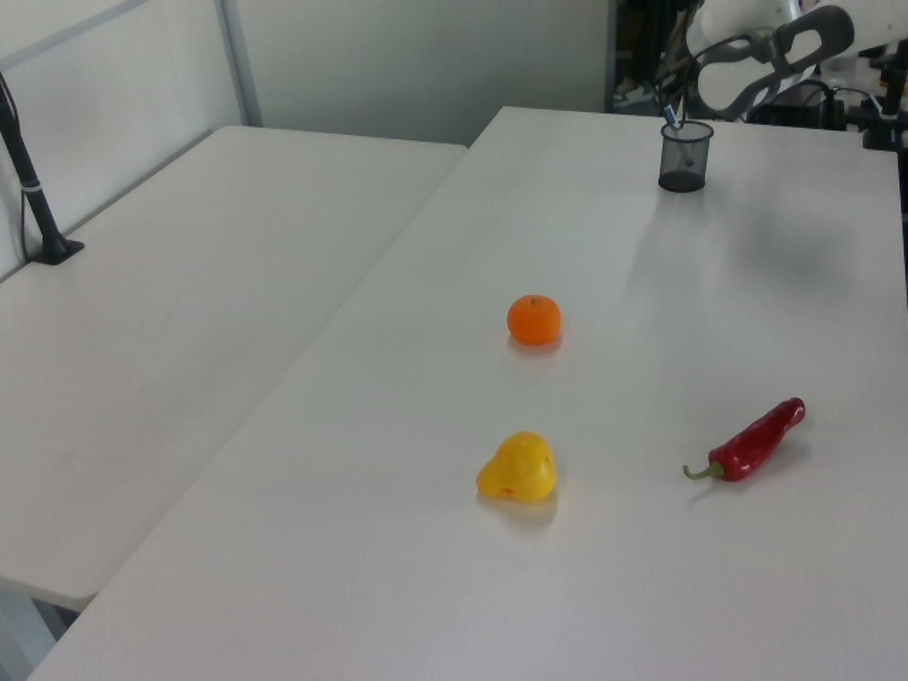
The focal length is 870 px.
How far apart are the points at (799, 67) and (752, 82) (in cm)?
7.3
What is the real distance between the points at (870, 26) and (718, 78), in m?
0.213
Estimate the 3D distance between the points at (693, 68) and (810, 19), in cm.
31.7
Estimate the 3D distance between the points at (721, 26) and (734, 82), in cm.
13.1
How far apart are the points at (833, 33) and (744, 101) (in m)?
0.165
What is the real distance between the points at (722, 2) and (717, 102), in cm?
15.1
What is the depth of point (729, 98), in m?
1.200
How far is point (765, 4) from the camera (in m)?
1.189
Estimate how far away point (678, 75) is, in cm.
140.1
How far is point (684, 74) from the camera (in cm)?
139.0
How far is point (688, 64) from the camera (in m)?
1.369
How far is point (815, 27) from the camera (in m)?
1.059
